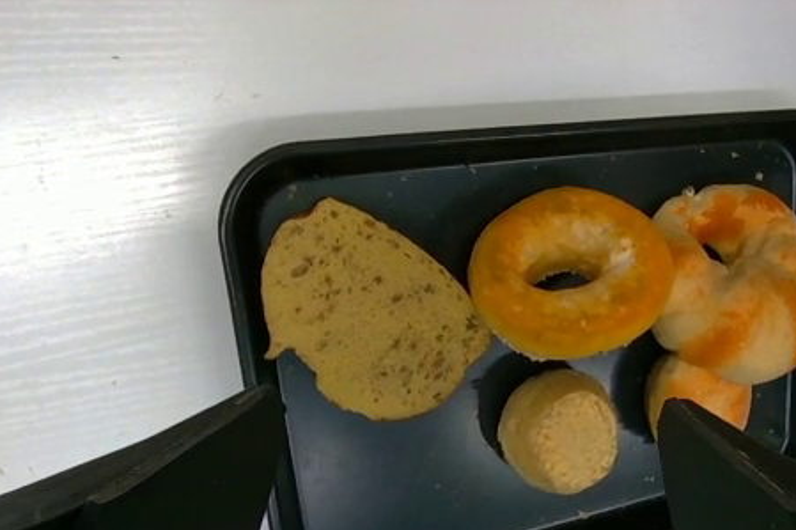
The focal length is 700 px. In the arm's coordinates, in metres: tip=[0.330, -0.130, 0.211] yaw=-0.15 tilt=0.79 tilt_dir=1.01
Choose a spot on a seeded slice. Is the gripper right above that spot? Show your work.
Seeded slice: at (373, 311)
Where the gripper would land: (335, 304)
Error right in the image ≈ 0.017 m
Error up in the image ≈ -0.004 m
Image right, in the arm's axes = (cos(yaw), sin(yaw)) = (cos(-0.15), sin(-0.15)) = (0.989, -0.149)
Image up, in the arm's axes = (-sin(yaw), cos(yaw)) = (0.149, 0.989)
Move = error right · image right + error up · image up = 0.017 · (0.989, -0.149) + (-0.004) · (0.149, 0.989) = (0.016, -0.006) m
New position = tip + move = (0.330, -0.130) + (0.016, -0.006) = (0.346, -0.136) m
Length of the move = √(0.016² + (-0.006)²) = 0.017 m
Lined up (within 0.02 m)? 0.017 < 0.02, so yes
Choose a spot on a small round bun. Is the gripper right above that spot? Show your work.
Small round bun: at (561, 431)
Where the gripper would land: (335, 304)
Error right in the image ≈ 0.108 m
Error up in the image ≈ -0.069 m
Image right, in the arm's axes = (cos(yaw), sin(yaw)) = (cos(-0.15), sin(-0.15)) = (0.989, -0.149)
Image up, in the arm's axes = (-sin(yaw), cos(yaw)) = (0.149, 0.989)
Move = error right · image right + error up · image up = 0.108 · (0.989, -0.149) + (-0.069) · (0.149, 0.989) = (0.097, -0.084) m
New position = tip + move = (0.330, -0.130) + (0.097, -0.084) = (0.427, -0.214) m
Length of the move = √(0.097² + (-0.084)²) = 0.128 m
Lined up (within 0.02 m)? 0.128 ≥ 0.02, so no
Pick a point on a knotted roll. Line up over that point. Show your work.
Knotted roll: at (743, 277)
Where the gripper would land: (335, 304)
Error right in the image ≈ 0.201 m
Error up in the image ≈ 0.008 m
Image right, in the arm's axes = (cos(yaw), sin(yaw)) = (cos(-0.15), sin(-0.15)) = (0.989, -0.149)
Image up, in the arm's axes = (-sin(yaw), cos(yaw)) = (0.149, 0.989)
Move = error right · image right + error up · image up = 0.201 · (0.989, -0.149) + 0.008 · (0.149, 0.989) = (0.200, -0.022) m
New position = tip + move = (0.330, -0.130) + (0.200, -0.022) = (0.530, -0.152) m
Length of the move = √(0.200² + (-0.022)²) = 0.201 m
Already lined up (within 0.02 m)? 0.201 ≥ 0.02, so no
